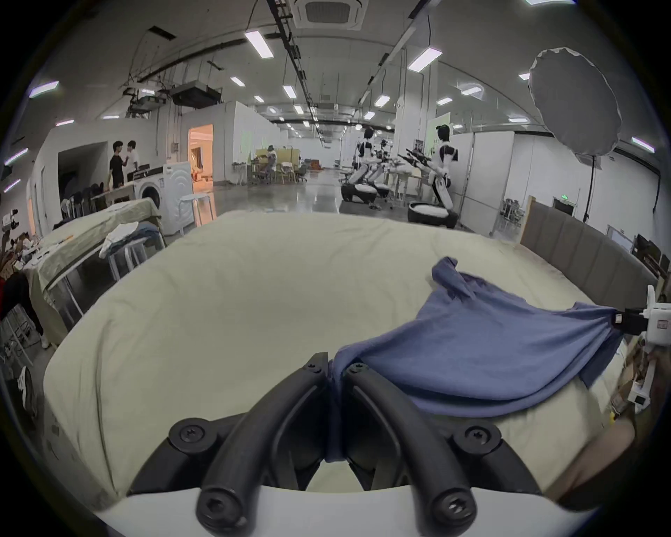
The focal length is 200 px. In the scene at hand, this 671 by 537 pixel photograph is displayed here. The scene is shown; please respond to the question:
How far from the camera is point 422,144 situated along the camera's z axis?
4852mm

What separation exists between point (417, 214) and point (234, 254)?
2.557m

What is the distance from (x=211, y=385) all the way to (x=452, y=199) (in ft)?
14.240

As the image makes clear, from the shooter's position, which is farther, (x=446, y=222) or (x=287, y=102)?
(x=287, y=102)

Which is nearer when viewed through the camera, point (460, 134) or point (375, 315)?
point (375, 315)

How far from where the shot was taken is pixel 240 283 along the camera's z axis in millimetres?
404

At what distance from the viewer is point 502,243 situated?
964 mm

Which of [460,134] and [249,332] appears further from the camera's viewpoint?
[460,134]

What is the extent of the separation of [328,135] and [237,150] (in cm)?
355.3

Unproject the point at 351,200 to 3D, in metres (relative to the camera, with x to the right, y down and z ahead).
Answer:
(0.314, -1.376, 3.833)

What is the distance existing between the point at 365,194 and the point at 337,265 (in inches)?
140.93

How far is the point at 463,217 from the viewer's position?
3.119 metres

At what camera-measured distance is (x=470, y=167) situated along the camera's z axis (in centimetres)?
270.0

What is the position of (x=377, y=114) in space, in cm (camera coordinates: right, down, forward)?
(168.5, -630.8, 635.9)

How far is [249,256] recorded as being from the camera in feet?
1.688

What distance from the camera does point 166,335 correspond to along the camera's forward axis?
0.799ft

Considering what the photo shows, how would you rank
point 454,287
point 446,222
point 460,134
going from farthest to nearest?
point 460,134, point 446,222, point 454,287

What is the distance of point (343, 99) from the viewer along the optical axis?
618.7cm

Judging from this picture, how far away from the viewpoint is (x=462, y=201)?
10.126 ft

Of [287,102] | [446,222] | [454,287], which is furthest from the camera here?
[287,102]

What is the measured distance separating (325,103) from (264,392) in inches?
364.06

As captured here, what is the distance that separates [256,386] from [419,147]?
21.842ft

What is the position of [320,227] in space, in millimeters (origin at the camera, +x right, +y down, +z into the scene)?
(-62, -170, 784)
